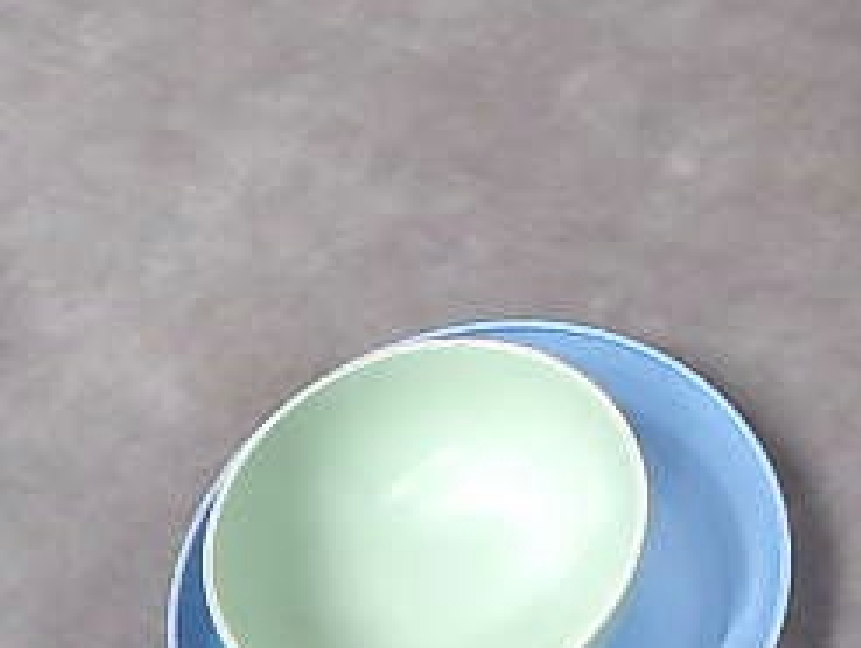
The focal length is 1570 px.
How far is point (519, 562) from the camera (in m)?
0.504
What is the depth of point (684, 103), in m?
0.615
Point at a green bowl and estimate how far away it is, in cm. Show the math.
Pixel: (425, 541)
Edge pixels: (208, 539), (642, 539)
Apparent span = 642 − 208 = 434 px
Actual span ≈ 13.2 cm
Depth = focal length × actual span ÷ apparent span = 1570 × 13.2 ÷ 434 = 47.8 cm
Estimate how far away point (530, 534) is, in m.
0.506
